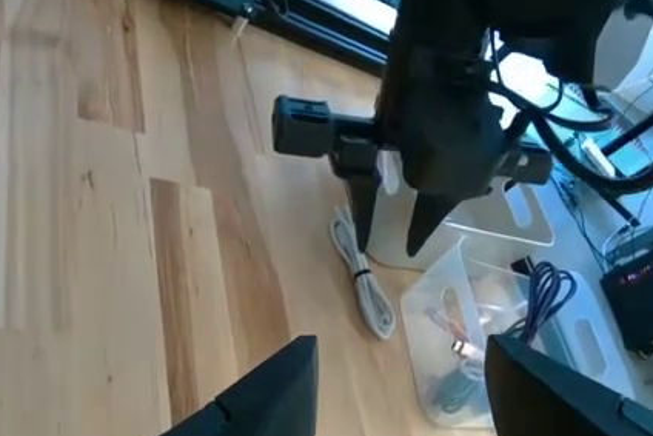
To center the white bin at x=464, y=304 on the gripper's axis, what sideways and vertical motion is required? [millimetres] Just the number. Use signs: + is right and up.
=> [+65, -100]
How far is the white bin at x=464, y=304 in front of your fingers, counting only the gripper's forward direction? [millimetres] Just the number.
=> 243
